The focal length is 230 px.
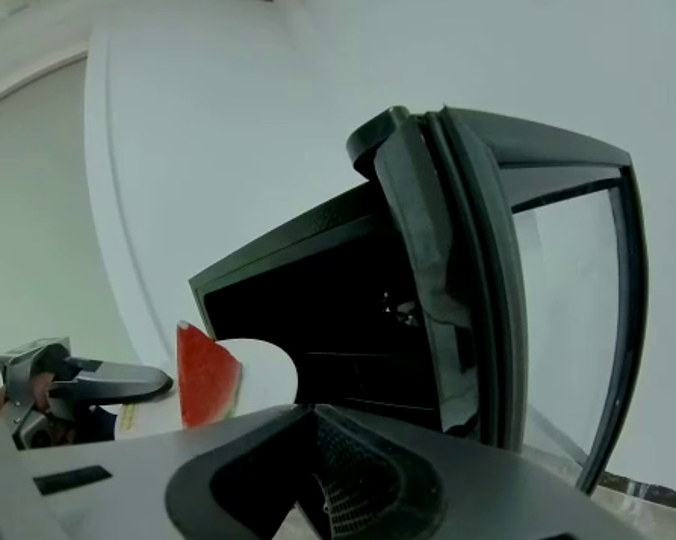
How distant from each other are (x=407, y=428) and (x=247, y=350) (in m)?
0.13

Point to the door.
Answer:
[493, 279]

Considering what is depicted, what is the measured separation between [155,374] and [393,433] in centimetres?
18.3

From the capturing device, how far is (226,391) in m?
0.12

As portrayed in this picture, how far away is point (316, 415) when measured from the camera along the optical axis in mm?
87

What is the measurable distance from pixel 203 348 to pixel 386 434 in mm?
114

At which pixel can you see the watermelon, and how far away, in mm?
(206,377), 113 mm

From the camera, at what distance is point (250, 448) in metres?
0.06

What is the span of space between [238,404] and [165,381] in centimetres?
7.5

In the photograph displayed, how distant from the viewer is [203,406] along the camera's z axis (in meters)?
0.10

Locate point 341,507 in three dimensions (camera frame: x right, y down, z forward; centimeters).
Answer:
(0.4, 10.2, 6.8)

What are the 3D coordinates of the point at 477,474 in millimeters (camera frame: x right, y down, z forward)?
(41, 55, 44)

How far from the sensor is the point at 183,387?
3.91 inches

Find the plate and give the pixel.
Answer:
(263, 365)

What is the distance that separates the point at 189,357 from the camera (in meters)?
0.11

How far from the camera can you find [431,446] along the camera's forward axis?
0.198ft

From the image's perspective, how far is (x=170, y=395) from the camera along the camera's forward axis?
13.3cm
